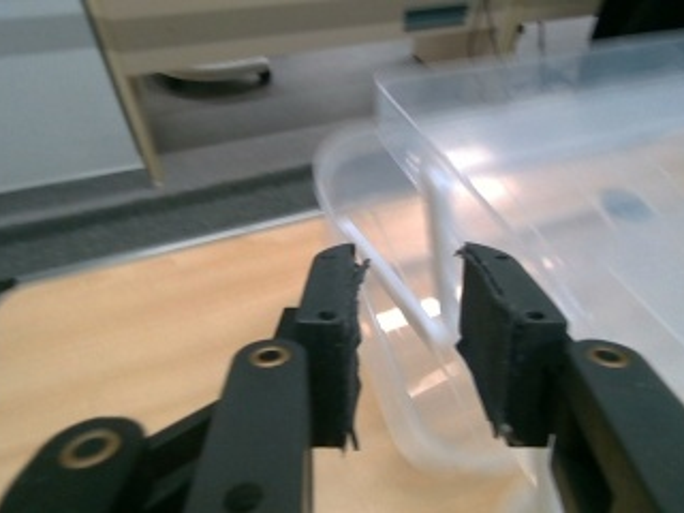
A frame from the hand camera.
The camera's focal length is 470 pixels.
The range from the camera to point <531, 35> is 169.3 cm.
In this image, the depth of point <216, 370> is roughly 31.8 cm.
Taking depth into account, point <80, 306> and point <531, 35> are 183.2 cm apart.
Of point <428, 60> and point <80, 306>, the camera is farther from point <428, 60>.
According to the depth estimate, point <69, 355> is 32.5 cm from the camera.
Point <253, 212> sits 130.8 cm from the camera.
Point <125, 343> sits 33.2 cm from the camera.
